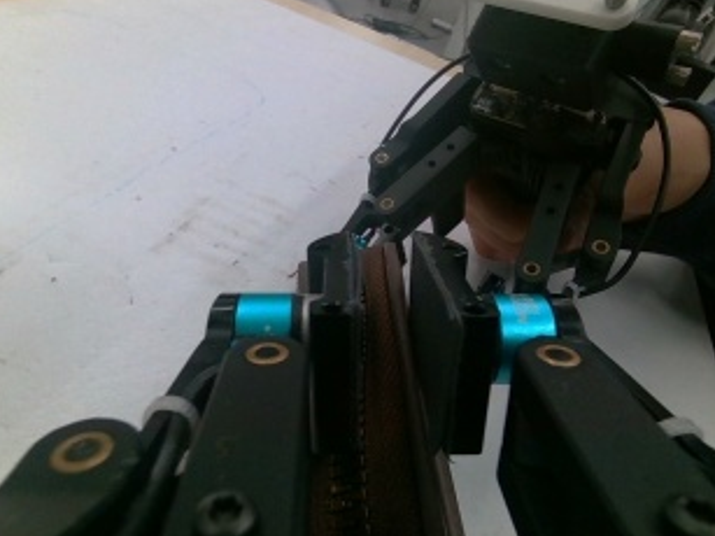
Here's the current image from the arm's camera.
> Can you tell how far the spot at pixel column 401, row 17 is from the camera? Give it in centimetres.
315.9 cm
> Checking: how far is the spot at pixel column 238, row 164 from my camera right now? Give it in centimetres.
27.8 cm
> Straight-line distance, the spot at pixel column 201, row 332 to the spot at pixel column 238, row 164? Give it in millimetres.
122 mm
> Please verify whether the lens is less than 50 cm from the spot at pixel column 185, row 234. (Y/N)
Y
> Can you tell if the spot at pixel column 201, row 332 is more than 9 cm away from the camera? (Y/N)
Y
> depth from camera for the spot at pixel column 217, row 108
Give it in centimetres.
31.8 cm
